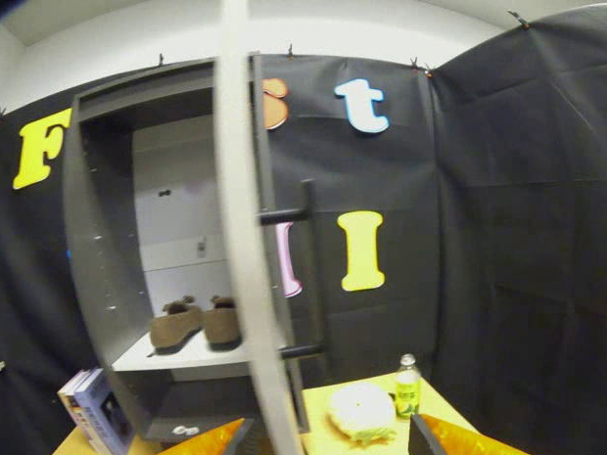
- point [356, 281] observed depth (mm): 1037
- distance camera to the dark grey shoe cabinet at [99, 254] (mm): 559
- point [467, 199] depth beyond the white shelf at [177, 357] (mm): 460
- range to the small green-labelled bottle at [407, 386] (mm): 615
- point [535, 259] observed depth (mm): 702
